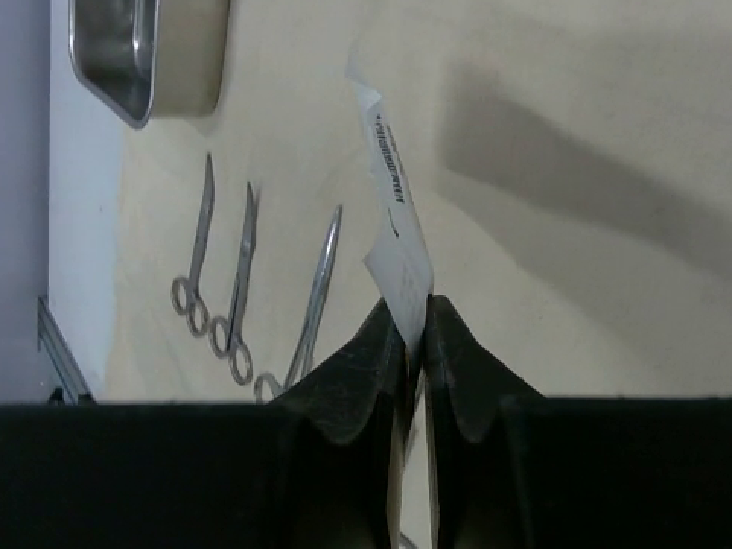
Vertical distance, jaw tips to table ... 7.3 cm
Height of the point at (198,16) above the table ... 1.8 cm
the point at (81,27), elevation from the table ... 3.8 cm
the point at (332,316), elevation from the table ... 0.0 cm
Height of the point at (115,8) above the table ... 1.5 cm
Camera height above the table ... 17.2 cm
